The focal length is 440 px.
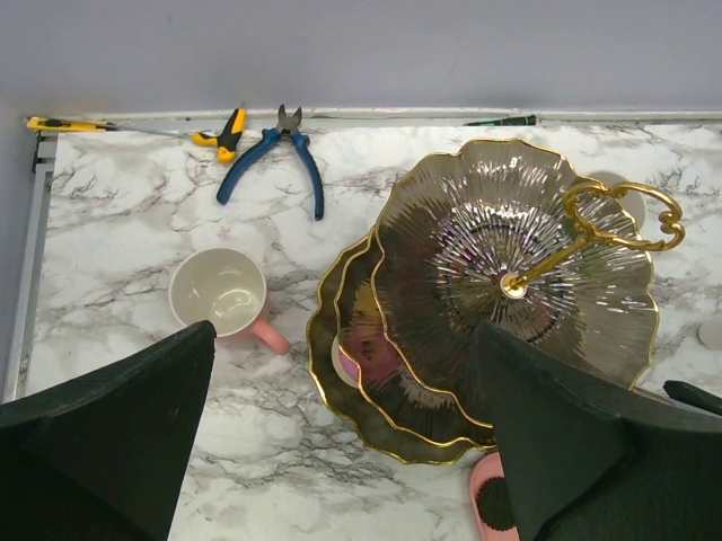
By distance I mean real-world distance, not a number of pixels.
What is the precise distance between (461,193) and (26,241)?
0.49m

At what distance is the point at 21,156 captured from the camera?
51.6 cm

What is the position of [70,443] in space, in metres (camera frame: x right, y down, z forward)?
(-0.051, 0.029, 0.076)

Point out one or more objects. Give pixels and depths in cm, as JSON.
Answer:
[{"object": "pink mug", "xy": [220, 290], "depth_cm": 46.1}, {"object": "tiered stand", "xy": [452, 248], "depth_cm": 25.8}]

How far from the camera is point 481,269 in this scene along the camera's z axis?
262mm

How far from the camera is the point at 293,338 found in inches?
18.74

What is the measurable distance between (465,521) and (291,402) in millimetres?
212

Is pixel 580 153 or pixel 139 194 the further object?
pixel 580 153

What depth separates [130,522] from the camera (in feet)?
0.31

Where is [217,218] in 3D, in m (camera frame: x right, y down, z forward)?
(-0.169, -0.066, 0.506)

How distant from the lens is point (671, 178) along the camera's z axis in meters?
0.59

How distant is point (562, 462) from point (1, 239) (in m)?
0.59

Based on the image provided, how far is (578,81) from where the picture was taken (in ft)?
1.85

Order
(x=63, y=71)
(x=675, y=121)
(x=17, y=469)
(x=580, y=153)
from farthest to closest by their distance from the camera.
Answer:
1. (x=675, y=121)
2. (x=580, y=153)
3. (x=63, y=71)
4. (x=17, y=469)

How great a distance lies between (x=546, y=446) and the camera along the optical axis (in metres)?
0.09

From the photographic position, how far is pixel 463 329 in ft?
0.80

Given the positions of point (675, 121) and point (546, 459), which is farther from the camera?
point (675, 121)

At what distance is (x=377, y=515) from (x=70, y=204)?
472 mm
